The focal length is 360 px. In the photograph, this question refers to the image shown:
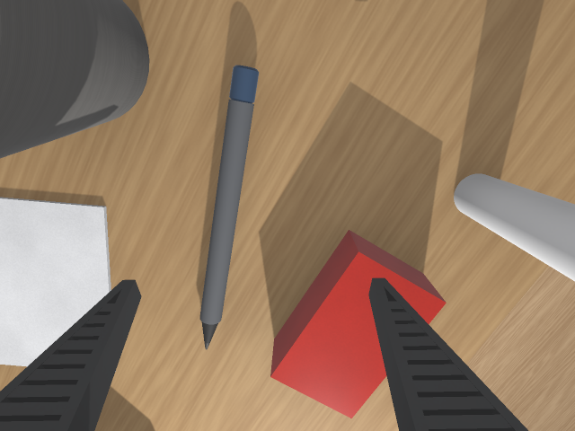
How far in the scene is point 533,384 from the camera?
1063 millimetres

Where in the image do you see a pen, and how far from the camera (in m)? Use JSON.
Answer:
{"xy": [227, 196], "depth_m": 0.161}

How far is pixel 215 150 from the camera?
16.6 centimetres

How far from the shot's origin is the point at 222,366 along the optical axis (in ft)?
0.652

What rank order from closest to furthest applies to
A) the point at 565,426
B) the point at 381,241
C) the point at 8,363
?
the point at 381,241 < the point at 8,363 < the point at 565,426

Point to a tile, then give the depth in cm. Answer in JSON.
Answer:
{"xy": [48, 272], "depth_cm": 18.3}

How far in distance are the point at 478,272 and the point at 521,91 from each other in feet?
0.281

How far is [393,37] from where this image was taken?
151 mm

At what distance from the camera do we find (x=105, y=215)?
0.175m

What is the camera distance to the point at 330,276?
0.164m

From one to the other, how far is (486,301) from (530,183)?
2.44 inches

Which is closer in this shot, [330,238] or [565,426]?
[330,238]

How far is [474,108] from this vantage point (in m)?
0.158

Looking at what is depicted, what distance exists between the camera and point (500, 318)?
18.7cm

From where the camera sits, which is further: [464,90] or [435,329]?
[435,329]

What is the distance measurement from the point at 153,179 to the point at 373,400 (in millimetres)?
168

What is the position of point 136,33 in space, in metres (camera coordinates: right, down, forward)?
(-0.059, -0.070, 0.140)

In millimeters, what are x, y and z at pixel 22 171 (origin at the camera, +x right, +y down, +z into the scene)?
(-126, -21, 171)

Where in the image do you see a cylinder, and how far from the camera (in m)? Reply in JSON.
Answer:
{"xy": [522, 218], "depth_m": 0.118}

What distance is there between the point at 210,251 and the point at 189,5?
106 millimetres

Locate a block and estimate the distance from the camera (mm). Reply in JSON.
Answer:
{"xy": [343, 326], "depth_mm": 157}
